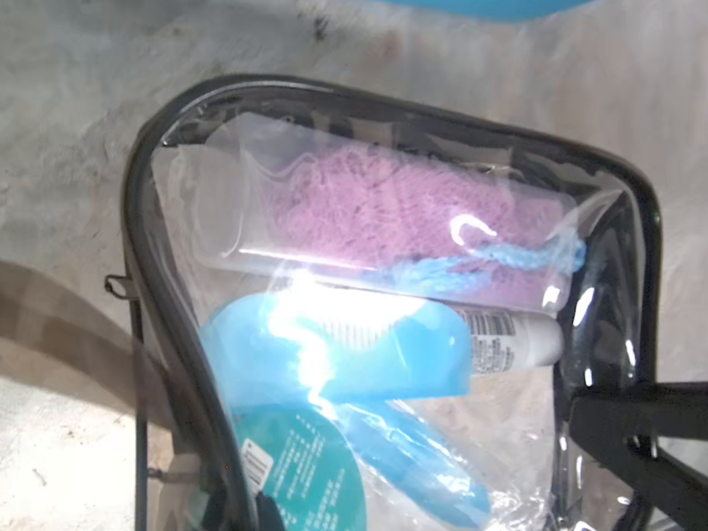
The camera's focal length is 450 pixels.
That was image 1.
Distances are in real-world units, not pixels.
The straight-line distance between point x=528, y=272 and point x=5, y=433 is 20.2 cm.
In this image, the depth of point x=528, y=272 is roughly 17.4 cm.
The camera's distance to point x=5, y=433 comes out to 15.4 cm.
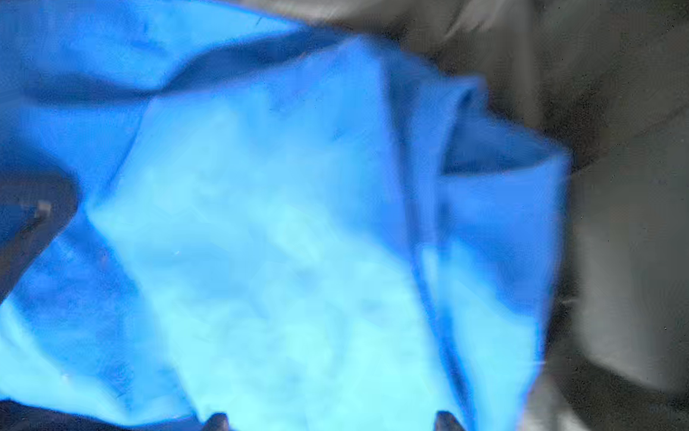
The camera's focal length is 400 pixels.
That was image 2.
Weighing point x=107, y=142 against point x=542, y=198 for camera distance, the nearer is point x=542, y=198.
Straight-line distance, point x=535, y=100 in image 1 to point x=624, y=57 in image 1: 9.4 cm.
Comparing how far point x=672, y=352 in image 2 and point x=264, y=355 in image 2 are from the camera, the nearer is point x=672, y=352 in image 2.
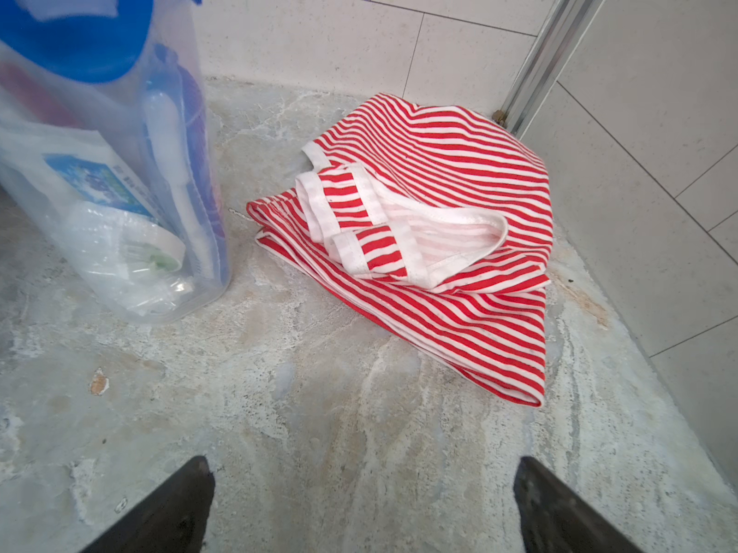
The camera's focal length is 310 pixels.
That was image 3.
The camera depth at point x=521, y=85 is 41.6 cm.
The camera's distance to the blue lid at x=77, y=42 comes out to 8.3 cm.
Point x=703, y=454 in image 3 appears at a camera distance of 19.5 cm.
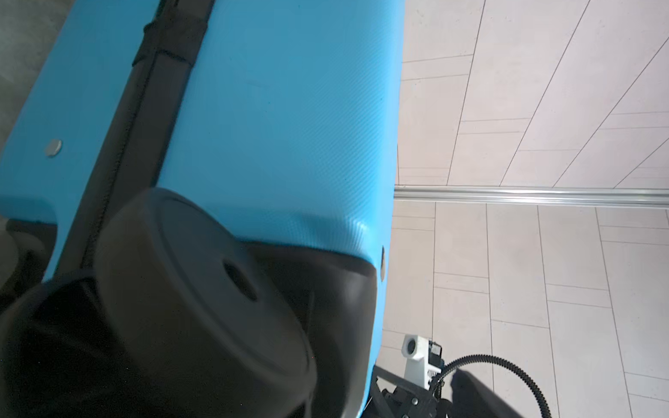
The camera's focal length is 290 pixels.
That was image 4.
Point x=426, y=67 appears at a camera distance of 56.8 cm.
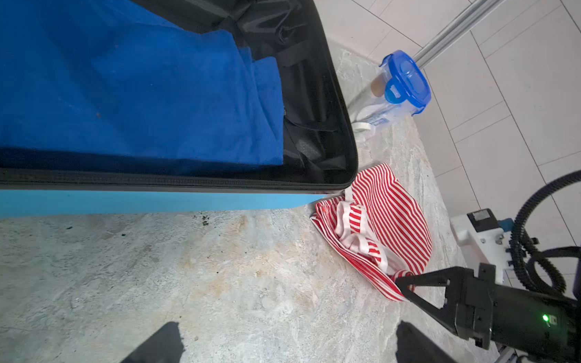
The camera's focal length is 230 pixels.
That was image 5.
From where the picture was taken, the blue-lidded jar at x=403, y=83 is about 31.8 cm away.
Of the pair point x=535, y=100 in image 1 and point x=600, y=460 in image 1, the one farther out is point x=535, y=100 in image 1.
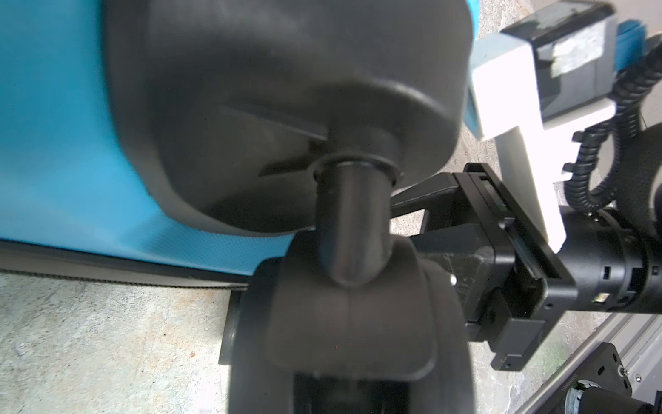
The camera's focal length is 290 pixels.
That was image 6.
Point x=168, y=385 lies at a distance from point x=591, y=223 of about 29.2 cm.
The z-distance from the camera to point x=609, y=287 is 14.0 cm.
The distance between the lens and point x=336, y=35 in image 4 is 13.6 cm.
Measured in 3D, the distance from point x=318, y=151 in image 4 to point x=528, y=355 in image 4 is 84.3 cm.
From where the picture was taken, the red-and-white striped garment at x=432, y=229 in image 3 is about 24.1 cm away.
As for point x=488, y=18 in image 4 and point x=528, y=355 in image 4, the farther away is point x=528, y=355 in image 4.
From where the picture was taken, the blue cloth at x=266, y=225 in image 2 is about 15.0 cm away.
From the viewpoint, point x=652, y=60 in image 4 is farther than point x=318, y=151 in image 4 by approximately 38.5 cm.
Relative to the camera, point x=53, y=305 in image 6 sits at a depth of 20.4 cm.
